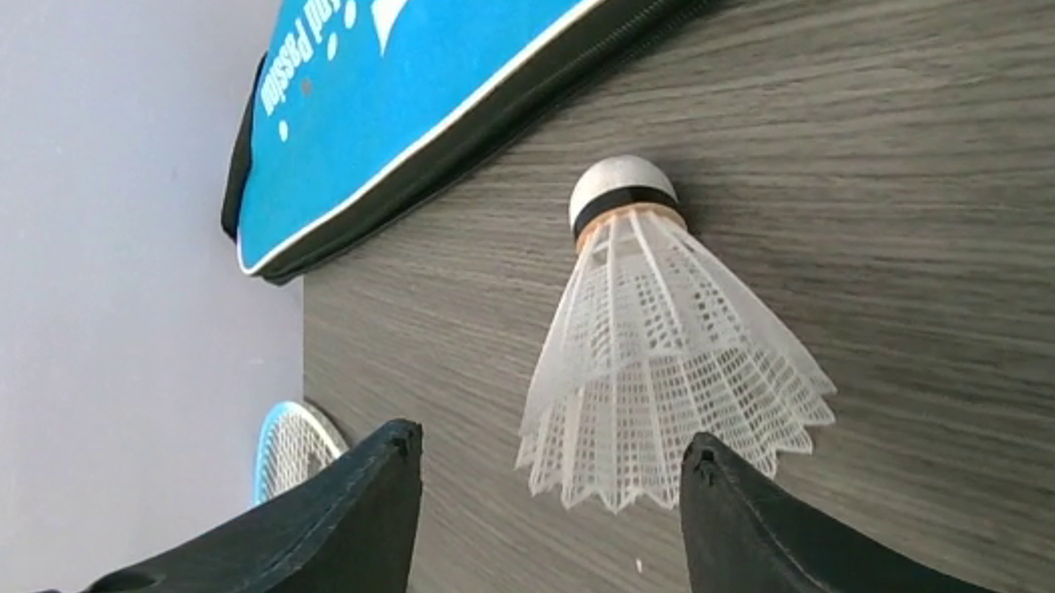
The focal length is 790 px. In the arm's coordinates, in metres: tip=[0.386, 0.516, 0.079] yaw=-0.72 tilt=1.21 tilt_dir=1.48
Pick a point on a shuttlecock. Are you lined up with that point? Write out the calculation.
Shuttlecock: at (712, 374)
Spot straight below the gripper: (745, 434)
Offset right in the picture: about 0.001 m
Offset up in the picture: about 0.014 m
Picture right, in the arm's axes = (cos(yaw), sin(yaw)) = (cos(-0.72), sin(-0.72)) = (0.752, -0.659)
Picture up, in the arm's axes = (-sin(yaw), cos(yaw)) = (0.659, 0.752)
Move = offset right * picture right + offset up * picture up = 0.001 * (0.752, -0.659) + 0.014 * (0.659, 0.752) = (0.010, 0.010) m
Target = tip + move = (0.386, 0.516) + (0.010, 0.010) = (0.396, 0.526) m
Length of the move = sqrt(0.010^2 + 0.010^2) = 0.014 m
Lined up (within 0.02 m)? 0.014 < 0.02, so yes
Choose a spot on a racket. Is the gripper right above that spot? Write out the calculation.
Racket: at (302, 441)
Spot straight below the gripper: (745, 434)
Offset right in the picture: about -0.315 m
Offset up in the picture: about -0.035 m
Picture right, in the arm's axes = (cos(yaw), sin(yaw)) = (cos(-0.72), sin(-0.72)) = (0.752, -0.659)
Picture up, in the arm's axes = (-sin(yaw), cos(yaw)) = (0.659, 0.752)
Move = offset right * picture right + offset up * picture up = -0.315 * (0.752, -0.659) + (-0.035) * (0.659, 0.752) = (-0.260, 0.181) m
Target = tip + move = (0.386, 0.516) + (-0.260, 0.181) = (0.126, 0.697) m
Length of the move = sqrt((-0.260)^2 + 0.181^2) = 0.317 m
Lined up (within 0.02 m)? 0.317 >= 0.02, so no
